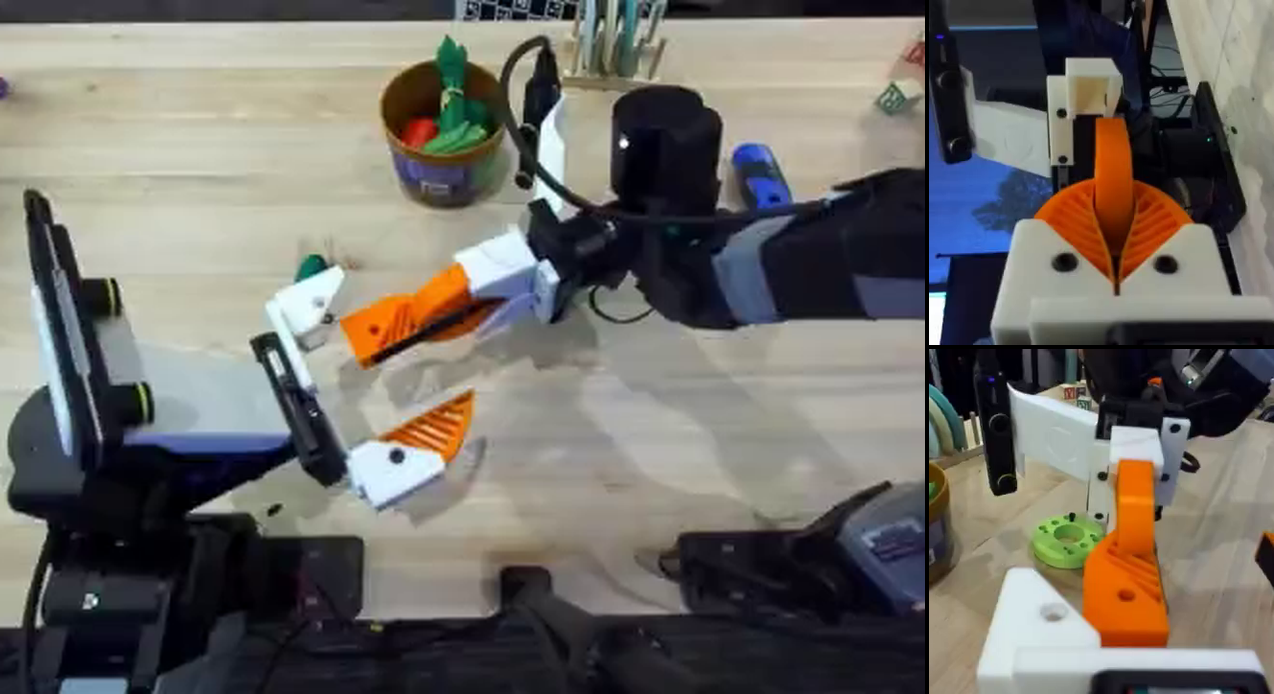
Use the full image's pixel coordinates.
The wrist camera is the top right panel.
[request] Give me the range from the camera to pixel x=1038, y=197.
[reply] 235.2 centimetres or so.
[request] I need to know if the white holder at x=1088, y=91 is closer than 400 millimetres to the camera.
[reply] Yes.
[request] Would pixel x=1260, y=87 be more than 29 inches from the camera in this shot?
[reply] No.
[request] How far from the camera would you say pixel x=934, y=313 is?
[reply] Somewhere near 204.6 centimetres.
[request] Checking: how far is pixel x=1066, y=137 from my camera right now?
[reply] 28.2 centimetres, roughly.
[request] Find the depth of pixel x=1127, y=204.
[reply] 14.2 centimetres.
